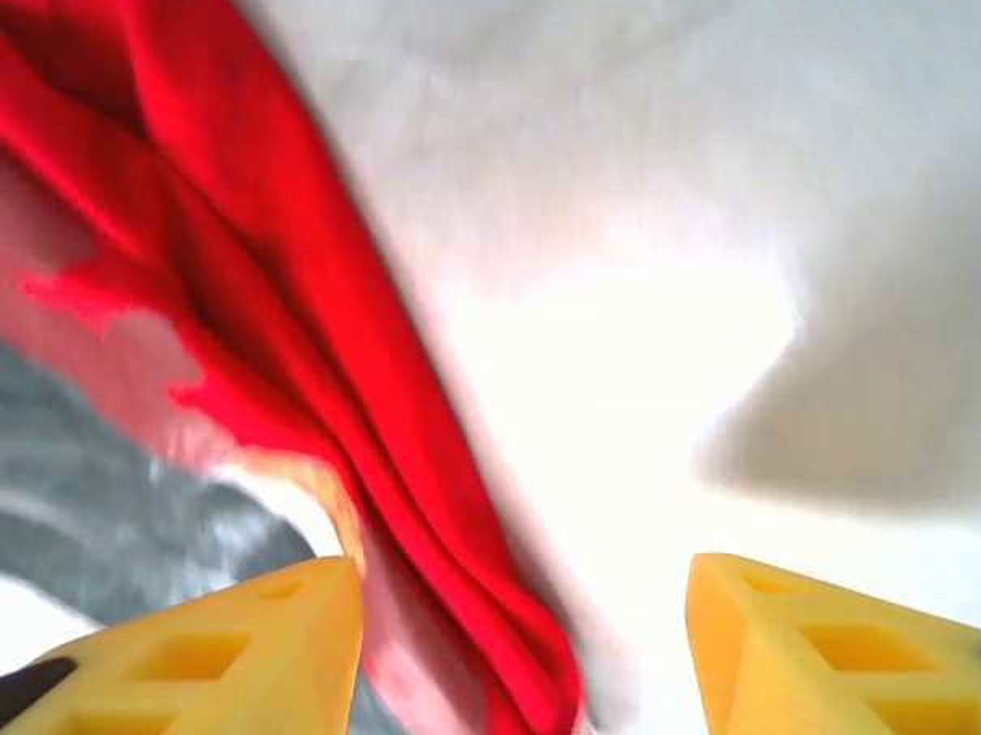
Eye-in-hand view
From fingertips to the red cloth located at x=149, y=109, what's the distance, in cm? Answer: 9 cm.
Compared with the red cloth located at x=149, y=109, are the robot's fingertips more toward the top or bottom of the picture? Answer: Bottom.
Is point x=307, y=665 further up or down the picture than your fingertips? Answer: Down.
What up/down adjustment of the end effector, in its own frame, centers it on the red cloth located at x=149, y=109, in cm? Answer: Up: 6 cm.
